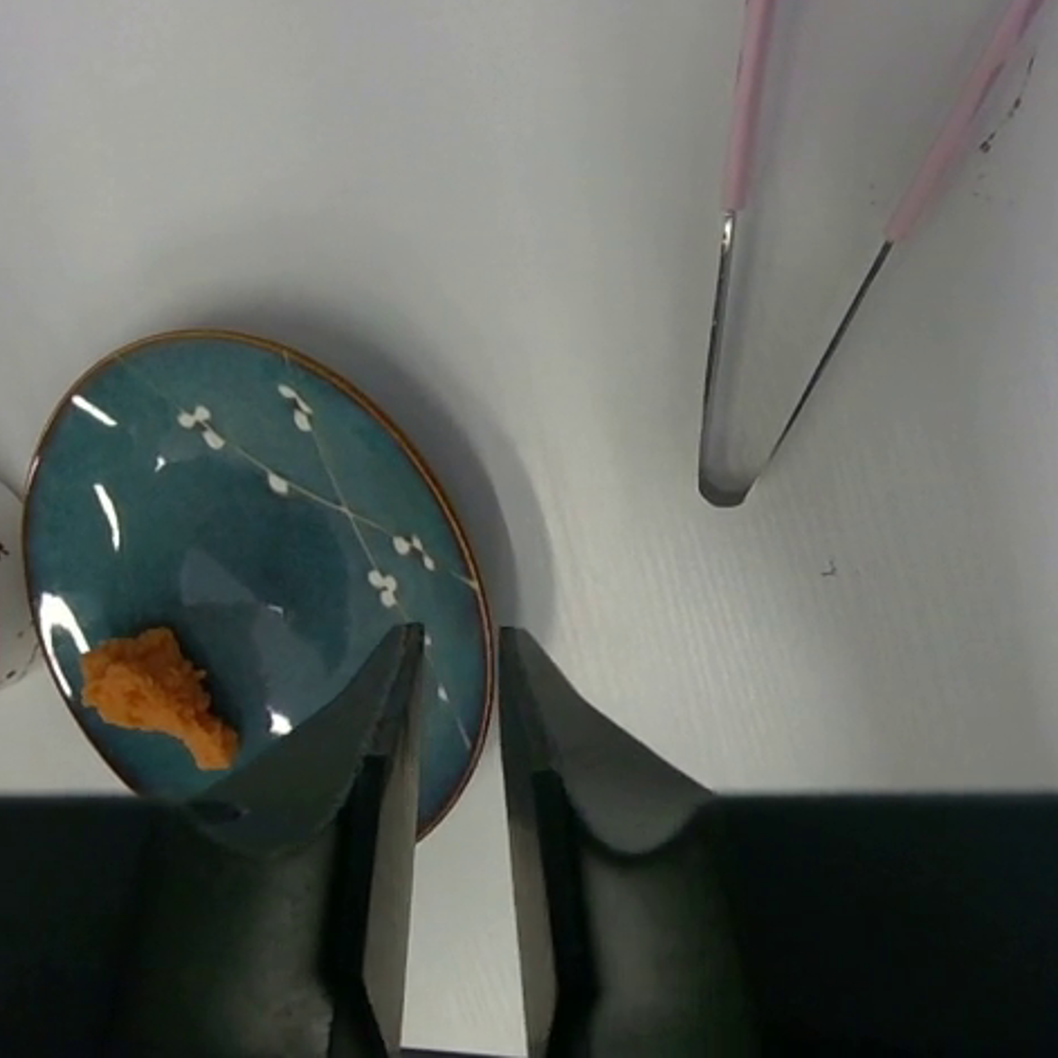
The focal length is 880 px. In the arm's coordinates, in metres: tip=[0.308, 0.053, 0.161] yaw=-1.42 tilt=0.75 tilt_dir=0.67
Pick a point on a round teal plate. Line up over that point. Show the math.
Round teal plate: pixel (223, 497)
Spot straight below the gripper: (664, 487)
Error right in the picture: about -0.172 m
Error up in the picture: about -0.015 m
Picture right, in the arm's axes = (cos(yaw), sin(yaw)) = (cos(-1.42), sin(-1.42)) = (0.150, -0.989)
Picture up, in the arm's axes = (-sin(yaw), cos(yaw)) = (0.989, 0.150)
Move = error right * picture right + error up * picture up = -0.172 * (0.150, -0.989) + (-0.015) * (0.989, 0.150) = (-0.041, 0.168) m
Target = tip + move = (0.308, 0.053) + (-0.041, 0.168) = (0.267, 0.221) m
Distance to move = sqrt((-0.041)^2 + 0.168^2) = 0.173 m
Already lined up (within 0.02 m)? 0.173 >= 0.02, so no
